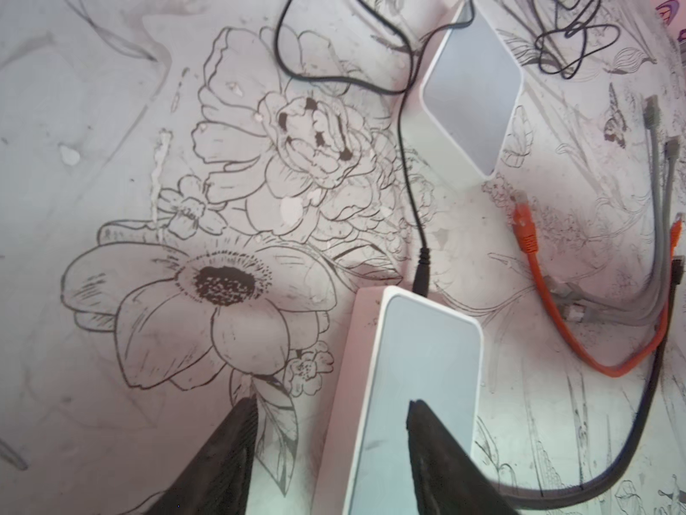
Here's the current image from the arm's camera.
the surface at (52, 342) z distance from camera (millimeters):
87
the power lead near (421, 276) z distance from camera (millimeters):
151
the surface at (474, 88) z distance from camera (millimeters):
178
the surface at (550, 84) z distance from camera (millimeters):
281
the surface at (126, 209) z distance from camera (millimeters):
100
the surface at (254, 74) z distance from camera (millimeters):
130
